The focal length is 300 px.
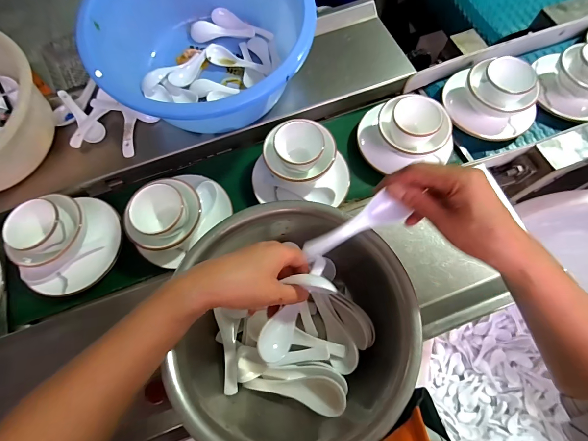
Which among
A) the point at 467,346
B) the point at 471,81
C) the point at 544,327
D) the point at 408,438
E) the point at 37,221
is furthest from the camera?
the point at 467,346

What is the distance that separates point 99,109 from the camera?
1.661 ft

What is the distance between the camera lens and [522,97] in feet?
1.58

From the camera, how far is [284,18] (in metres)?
0.49

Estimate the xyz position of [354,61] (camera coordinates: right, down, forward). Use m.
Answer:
(0.111, -0.292, 0.545)

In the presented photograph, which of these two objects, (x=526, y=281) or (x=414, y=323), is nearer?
(x=526, y=281)

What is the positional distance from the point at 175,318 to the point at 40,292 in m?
0.33

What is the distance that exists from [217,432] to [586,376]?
0.32 m

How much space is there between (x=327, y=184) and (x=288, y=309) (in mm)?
234

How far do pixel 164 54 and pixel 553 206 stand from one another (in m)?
0.83

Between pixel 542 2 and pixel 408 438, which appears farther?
pixel 542 2

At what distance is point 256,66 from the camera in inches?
20.08

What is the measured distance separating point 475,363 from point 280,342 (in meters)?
1.07

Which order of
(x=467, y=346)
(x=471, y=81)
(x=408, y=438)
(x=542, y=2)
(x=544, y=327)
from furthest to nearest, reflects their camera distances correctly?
(x=467, y=346), (x=542, y=2), (x=471, y=81), (x=544, y=327), (x=408, y=438)

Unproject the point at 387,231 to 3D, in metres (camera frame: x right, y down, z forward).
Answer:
(0.133, 0.015, 0.421)

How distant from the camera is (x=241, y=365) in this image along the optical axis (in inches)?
12.78

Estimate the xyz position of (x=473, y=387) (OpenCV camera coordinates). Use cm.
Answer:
(63.1, 58.8, 103.8)

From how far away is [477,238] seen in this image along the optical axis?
0.789ft

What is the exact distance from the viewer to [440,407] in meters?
1.01

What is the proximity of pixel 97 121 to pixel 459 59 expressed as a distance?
0.64 metres

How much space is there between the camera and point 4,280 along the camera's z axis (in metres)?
0.44

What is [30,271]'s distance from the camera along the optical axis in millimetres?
429

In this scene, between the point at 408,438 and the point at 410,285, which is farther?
the point at 410,285
